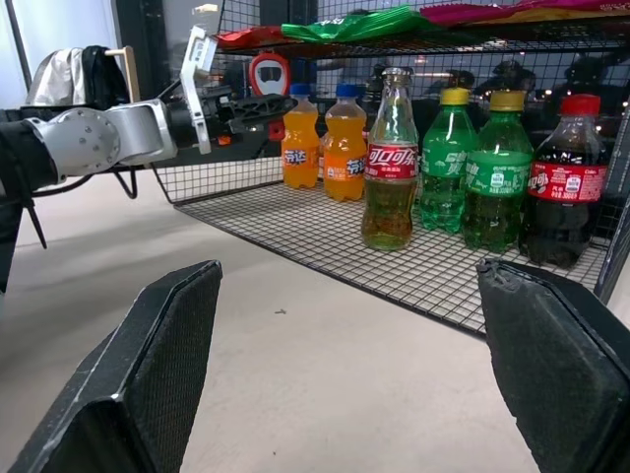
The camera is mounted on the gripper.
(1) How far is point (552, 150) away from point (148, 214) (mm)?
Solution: 468
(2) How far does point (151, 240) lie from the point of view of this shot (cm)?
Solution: 42.8
